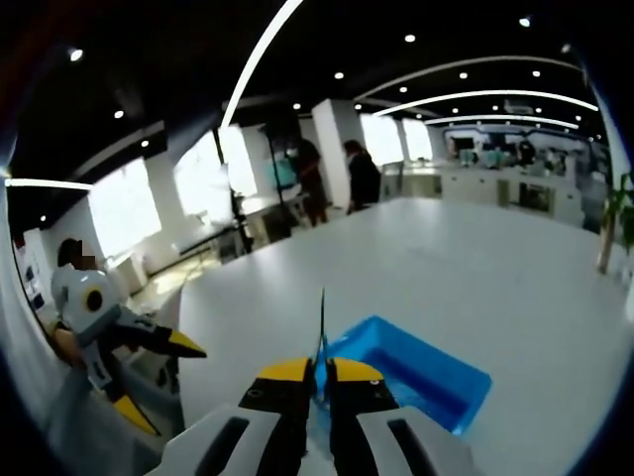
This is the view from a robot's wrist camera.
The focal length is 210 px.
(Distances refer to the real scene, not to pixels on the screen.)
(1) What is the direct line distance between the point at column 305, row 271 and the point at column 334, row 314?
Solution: roughly 20.1 centimetres
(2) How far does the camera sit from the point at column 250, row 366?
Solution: 27.5 centimetres, roughly.
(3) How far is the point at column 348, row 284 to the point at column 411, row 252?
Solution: It's about 19.8 centimetres.
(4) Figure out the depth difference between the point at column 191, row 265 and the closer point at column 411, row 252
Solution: Close to 273.7 centimetres.
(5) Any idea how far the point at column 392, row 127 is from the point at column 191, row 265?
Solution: Somewhere around 565.2 centimetres.
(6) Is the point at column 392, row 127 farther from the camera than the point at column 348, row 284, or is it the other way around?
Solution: The point at column 392, row 127 sits farther back.
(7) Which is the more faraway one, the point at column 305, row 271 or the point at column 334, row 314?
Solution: Looks like the point at column 305, row 271.
